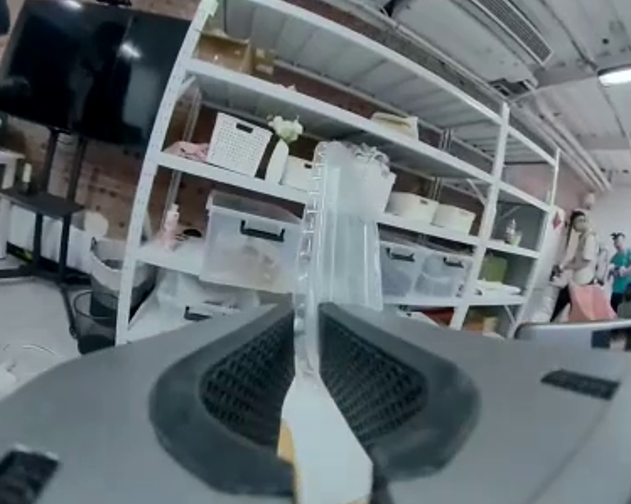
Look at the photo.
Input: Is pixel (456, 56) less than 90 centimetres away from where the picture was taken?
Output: No.
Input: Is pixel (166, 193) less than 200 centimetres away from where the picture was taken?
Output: Yes.
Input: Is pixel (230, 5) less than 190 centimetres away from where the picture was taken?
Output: Yes.
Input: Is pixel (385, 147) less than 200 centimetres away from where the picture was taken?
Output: Yes.
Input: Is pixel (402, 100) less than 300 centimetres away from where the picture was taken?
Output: Yes.
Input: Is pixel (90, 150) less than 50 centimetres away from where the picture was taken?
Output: No.
